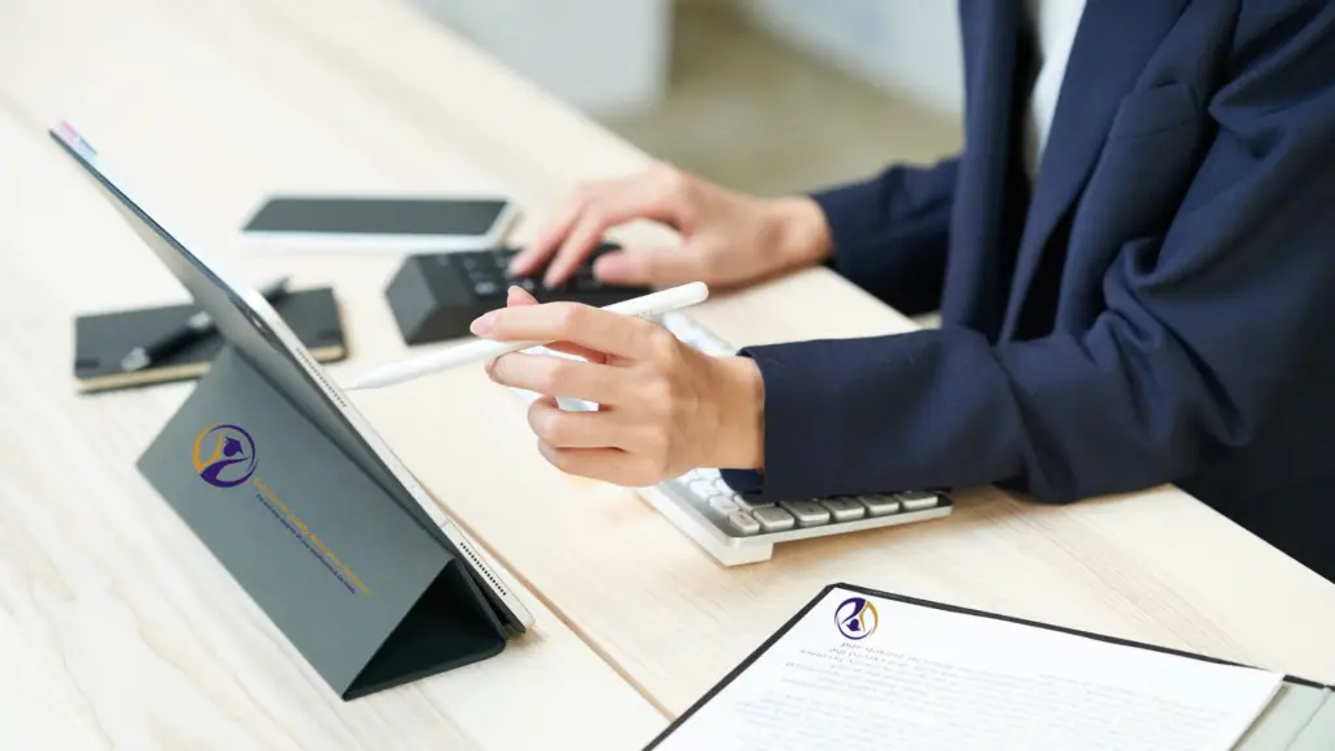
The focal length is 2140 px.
### Which is nearest the camera out of the smartphone seen at 381,222 and the black clipboard seen at 928,604?
black clipboard

### Need the smartphone seen at 381,222's length. Measure in centimetres.
14.2

### Can you estimate how far the smartphone seen at 381,222 is from the black clipboard seen at 928,604 in centimetres?
41.5

### What's the as-the-crow-flies distance from the tablet case seen at 317,539 to the white keyboard seen at 760,518 in centimetres?
18.2

